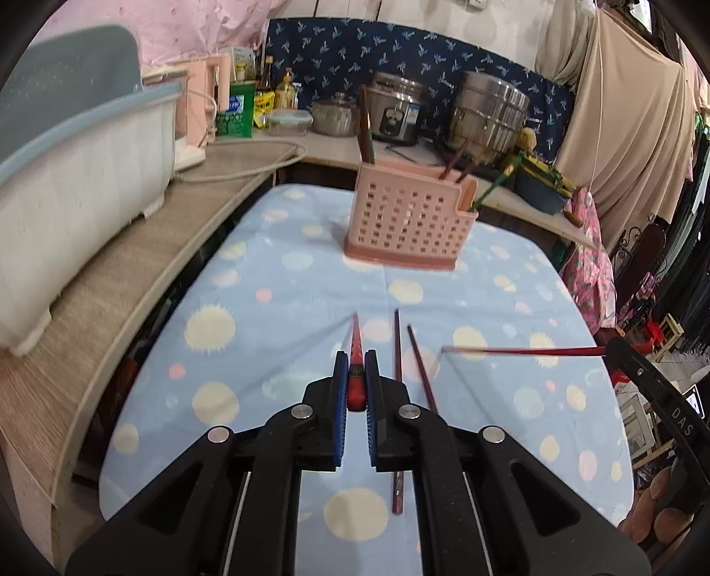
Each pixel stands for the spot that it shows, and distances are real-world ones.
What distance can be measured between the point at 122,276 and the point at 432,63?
4.114 feet

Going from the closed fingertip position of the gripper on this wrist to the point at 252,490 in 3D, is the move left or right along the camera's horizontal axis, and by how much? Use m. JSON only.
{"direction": "left", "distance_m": 0.021}

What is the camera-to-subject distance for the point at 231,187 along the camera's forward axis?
393 millimetres

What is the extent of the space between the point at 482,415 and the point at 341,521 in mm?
182

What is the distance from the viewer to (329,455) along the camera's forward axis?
0.200ft

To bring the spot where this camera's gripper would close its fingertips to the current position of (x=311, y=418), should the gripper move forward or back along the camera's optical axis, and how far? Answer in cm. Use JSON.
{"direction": "back", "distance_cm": 6.0}

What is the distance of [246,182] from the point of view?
0.411 m

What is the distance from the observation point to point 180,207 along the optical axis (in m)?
0.332

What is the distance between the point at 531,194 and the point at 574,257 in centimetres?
34.0

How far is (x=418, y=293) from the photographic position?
1.228 ft

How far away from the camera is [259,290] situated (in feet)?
1.075

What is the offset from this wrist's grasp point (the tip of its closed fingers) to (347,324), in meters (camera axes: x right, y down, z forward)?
(-0.010, 0.009, 0.185)

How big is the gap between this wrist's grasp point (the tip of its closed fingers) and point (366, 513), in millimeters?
160

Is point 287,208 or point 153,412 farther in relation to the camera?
point 287,208

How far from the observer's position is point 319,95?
1.023 meters

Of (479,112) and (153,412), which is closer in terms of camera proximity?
(153,412)

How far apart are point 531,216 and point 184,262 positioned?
863mm

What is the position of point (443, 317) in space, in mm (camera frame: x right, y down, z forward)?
(116, 40, 348)

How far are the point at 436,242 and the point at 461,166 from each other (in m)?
0.584

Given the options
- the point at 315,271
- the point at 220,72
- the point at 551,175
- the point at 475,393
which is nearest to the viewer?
the point at 475,393

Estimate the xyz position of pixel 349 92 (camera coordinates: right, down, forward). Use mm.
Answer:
(-30, -867, 989)

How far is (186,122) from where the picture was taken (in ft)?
1.430

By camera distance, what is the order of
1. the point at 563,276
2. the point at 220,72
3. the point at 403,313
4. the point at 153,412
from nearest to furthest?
1. the point at 153,412
2. the point at 403,313
3. the point at 220,72
4. the point at 563,276

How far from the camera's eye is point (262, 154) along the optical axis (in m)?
0.527

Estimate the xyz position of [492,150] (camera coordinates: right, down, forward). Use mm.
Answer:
(463, -465, 759)

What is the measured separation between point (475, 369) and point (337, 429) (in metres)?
0.276

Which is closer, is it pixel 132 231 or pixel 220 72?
pixel 132 231
